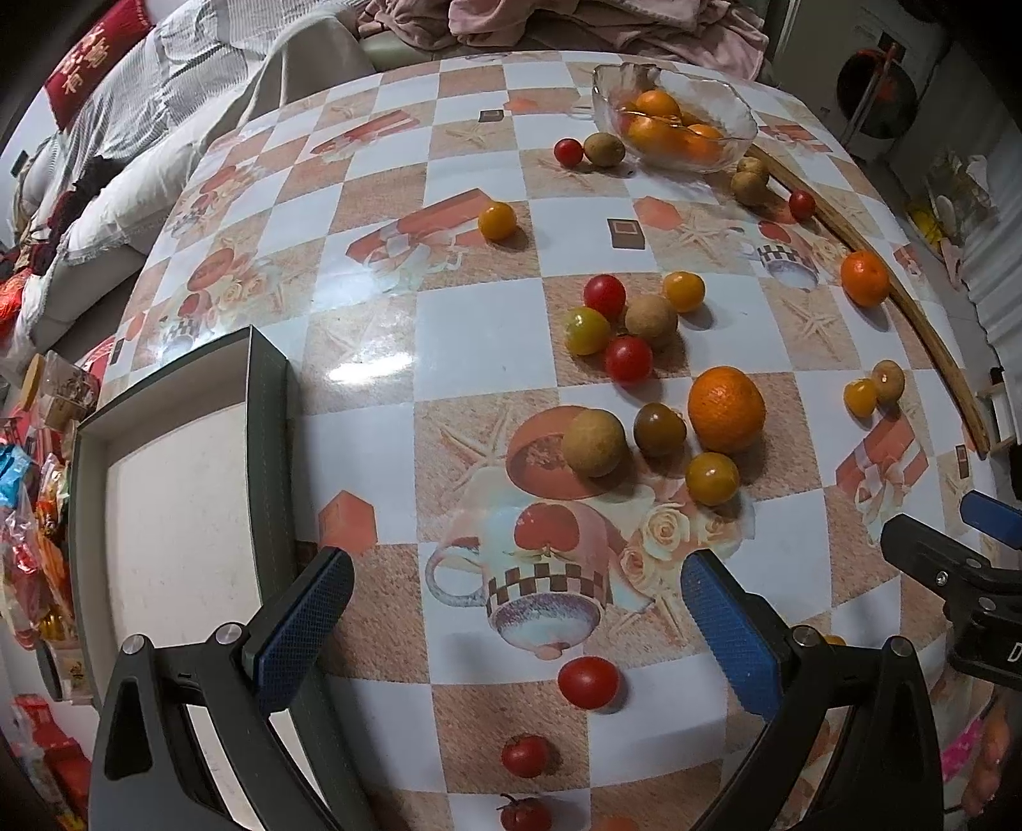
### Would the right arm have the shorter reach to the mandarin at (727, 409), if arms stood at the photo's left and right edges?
Yes.

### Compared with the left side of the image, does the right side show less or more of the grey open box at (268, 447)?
Less.

